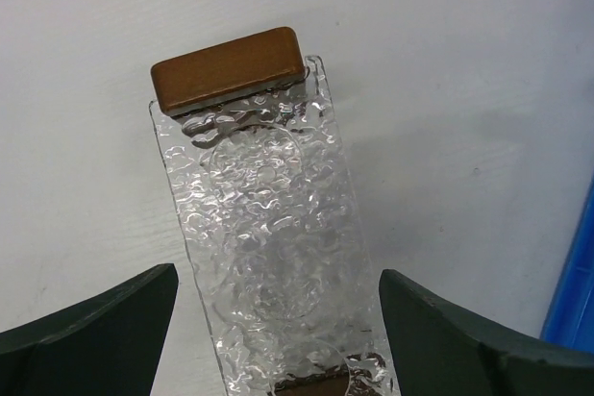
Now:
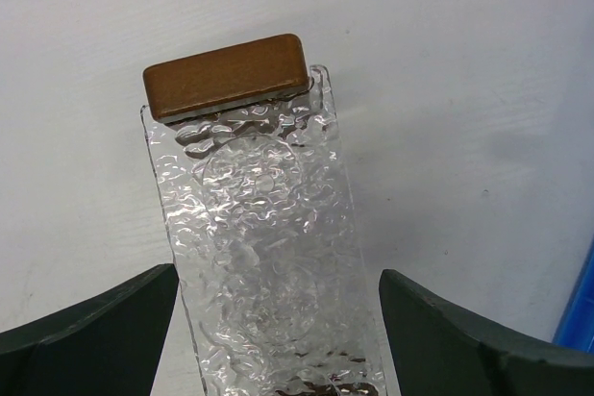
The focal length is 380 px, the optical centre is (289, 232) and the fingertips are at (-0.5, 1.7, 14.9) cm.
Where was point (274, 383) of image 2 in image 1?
[285, 364]
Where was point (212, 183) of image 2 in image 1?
[217, 176]
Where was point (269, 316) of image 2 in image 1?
[278, 295]
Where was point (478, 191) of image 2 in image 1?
[469, 170]
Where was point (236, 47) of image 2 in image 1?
[237, 41]
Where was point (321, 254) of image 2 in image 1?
[324, 230]
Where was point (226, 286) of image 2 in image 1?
[236, 268]
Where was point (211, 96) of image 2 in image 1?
[215, 87]
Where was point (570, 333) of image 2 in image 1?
[564, 301]
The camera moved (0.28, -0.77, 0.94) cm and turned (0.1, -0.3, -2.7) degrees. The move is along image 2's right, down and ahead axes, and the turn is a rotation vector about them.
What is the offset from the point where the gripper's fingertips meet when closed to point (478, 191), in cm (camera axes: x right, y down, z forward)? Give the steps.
In image 1: (469, 170)
Lens distortion: small
With the camera's turn undone = (469, 170) rotated by (-0.1, 0.3, 2.7) degrees = (474, 179)
Parallax in y = 179 - 191 = -12 px
Pixels from centre = 179 - 232 = -53 px
Depth = (focal length * move down - pixels from centre * move ahead) / parallax = (380 * (-0.77) - (-53) * 0.94) / (-12) = (-292.6 - (-49.82)) / (-12) = -242.78 / (-12) = 20.2 cm
Right of the camera: about 10.2 cm
Down from the camera: about -2.2 cm
From the fingertips = (right, down, depth) - fingertips = (10.2, -2.2, 20.2) - (-0.5, 1.7, 14.9) = (10.7, -3.9, 5.3) cm
Between the fingers? no
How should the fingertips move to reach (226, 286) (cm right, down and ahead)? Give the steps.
In image 1: (236, 268)
Lens distortion: small
With the camera's turn undone = (236, 268) rotated by (-0.1, 0.3, 2.7) degrees = (236, 266)
Parallax in y = 266 - 286 = -20 px
Pixels from centre = 266 - 232 = 34 px
Depth = (focal length * move down - pixels from centre * move ahead) / parallax = (380 * (-0.77) - 34 * 0.94) / (-20) = (-292.6 - 31.96) / (-20) = -324.56 / (-20) = 16.2 cm
Right of the camera = (x - centre x) * depth / focal length = (226 - 289) * 16.2 / 380 = -2.7 cm
Down from the camera = (y - centre y) * depth / focal length = (286 - 232) * 16.2 / 380 = 2.3 cm
From the fingertips = (right, down, depth) - fingertips = (-2.7, 2.3, 16.2) - (-0.5, 1.7, 14.9) = (-2.2, 0.6, 1.3) cm
Between the fingers? maybe
